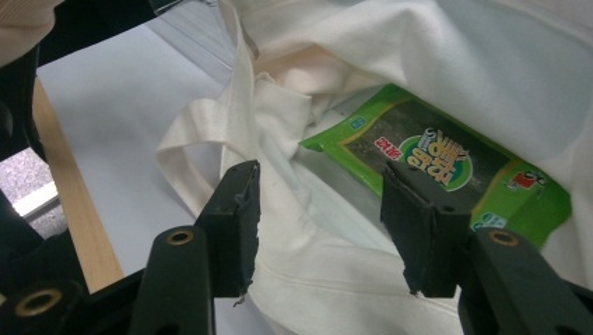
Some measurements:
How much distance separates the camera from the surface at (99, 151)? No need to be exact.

approximately 30 cm

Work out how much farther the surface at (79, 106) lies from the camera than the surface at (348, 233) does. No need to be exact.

approximately 14 cm

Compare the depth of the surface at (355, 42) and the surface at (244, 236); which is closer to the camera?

the surface at (244, 236)

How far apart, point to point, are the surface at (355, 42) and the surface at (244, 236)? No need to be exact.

approximately 19 cm

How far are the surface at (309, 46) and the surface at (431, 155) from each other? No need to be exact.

approximately 12 cm

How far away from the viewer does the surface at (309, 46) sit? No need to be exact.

approximately 24 cm

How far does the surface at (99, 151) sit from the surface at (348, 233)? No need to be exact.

approximately 26 cm

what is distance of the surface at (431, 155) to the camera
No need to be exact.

approximately 22 cm

